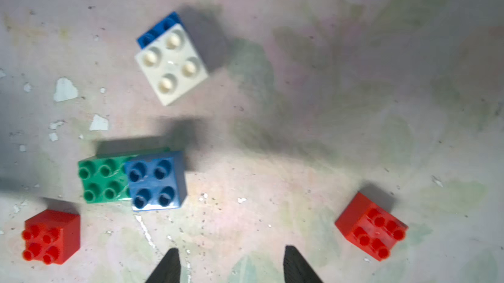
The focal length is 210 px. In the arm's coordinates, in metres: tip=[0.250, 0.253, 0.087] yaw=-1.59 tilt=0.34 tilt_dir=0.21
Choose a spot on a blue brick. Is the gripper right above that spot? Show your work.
Blue brick: pixel (154, 181)
Going straight down, the gripper lands at: (234, 189)
Offset right in the picture ~ -0.049 m
Offset up in the picture ~ 0.018 m
Picture right, in the arm's axes = (cos(yaw), sin(yaw)) = (cos(-1.59), sin(-1.59)) = (-0.019, -1.000)
Picture up, in the arm's axes = (-sin(yaw), cos(yaw)) = (1.000, -0.019)
Move = offset right * picture right + offset up * picture up = -0.049 * (-0.019, -1.000) + 0.018 * (1.000, -0.019) = (0.019, 0.049) m
Goal = tip + move = (0.250, 0.253) + (0.019, 0.049) = (0.269, 0.302) m
Length of the move = sqrt(0.019**2 + 0.049**2) = 0.053 m
Lined up (within 0.02 m)? 0.053 >= 0.02, so no
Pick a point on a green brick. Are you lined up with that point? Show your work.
Green brick: pixel (101, 179)
Going straight down, the gripper lands at: (234, 189)
Offset right in the picture ~ -0.100 m
Offset up in the picture ~ 0.011 m
Picture right, in the arm's axes = (cos(yaw), sin(yaw)) = (cos(-1.59), sin(-1.59)) = (-0.019, -1.000)
Picture up, in the arm's axes = (-sin(yaw), cos(yaw)) = (1.000, -0.019)
Move = offset right * picture right + offset up * picture up = -0.100 * (-0.019, -1.000) + 0.011 * (1.000, -0.019) = (0.013, 0.100) m
Goal = tip + move = (0.250, 0.253) + (0.013, 0.100) = (0.263, 0.353) m
Length of the move = sqrt(0.013**2 + 0.100**2) = 0.101 m
Lined up (within 0.02 m)? 0.101 >= 0.02, so no
